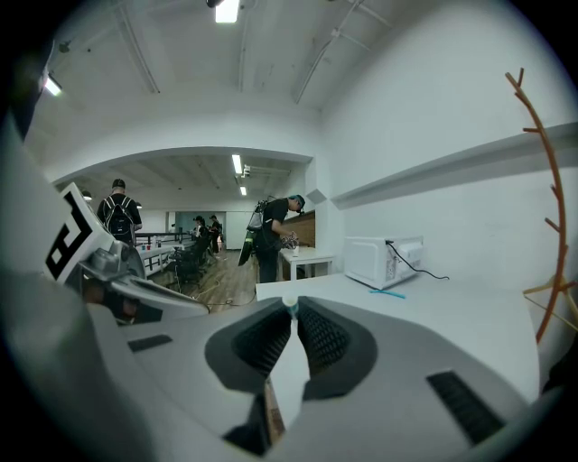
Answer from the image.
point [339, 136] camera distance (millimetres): 1517
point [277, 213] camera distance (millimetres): 1539
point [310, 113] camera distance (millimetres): 1856
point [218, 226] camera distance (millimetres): 4821
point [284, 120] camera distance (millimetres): 1728
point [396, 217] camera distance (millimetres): 1009
